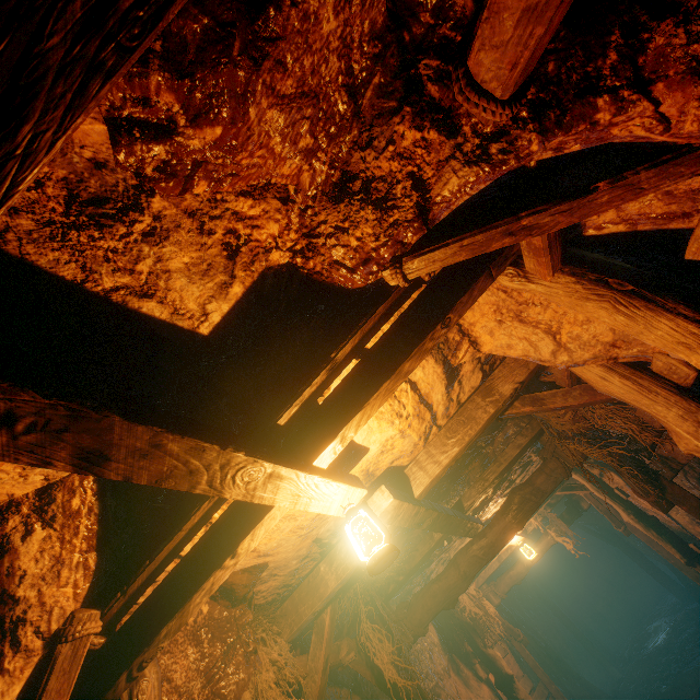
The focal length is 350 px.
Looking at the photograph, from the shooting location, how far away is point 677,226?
69.7 inches

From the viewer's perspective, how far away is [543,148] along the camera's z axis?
137 cm

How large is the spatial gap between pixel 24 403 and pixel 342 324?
1.43 meters

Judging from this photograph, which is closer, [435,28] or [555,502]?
[435,28]

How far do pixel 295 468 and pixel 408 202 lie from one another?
1532mm

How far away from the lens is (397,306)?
6.90 feet

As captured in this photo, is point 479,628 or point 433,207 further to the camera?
point 479,628

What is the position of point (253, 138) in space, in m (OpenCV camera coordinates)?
(-0.37, -0.80, 1.33)

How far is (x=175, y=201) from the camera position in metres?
1.39

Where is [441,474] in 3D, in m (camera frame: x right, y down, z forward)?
(0.90, 1.23, 3.46)

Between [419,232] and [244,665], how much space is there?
391 cm

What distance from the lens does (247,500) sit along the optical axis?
189 cm

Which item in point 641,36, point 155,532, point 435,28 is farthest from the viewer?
point 155,532

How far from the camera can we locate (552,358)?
2863mm

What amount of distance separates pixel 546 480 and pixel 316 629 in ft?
11.8

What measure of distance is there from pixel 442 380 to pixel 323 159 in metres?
2.23

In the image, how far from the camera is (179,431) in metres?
1.45

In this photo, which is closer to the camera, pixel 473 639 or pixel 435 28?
pixel 435 28

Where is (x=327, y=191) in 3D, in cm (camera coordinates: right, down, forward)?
(-11, -76, 168)

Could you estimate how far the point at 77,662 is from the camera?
196 centimetres

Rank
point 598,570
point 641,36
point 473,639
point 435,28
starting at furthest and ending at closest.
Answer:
point 598,570 → point 473,639 → point 435,28 → point 641,36

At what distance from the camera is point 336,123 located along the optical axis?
4.98ft

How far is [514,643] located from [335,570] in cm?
887
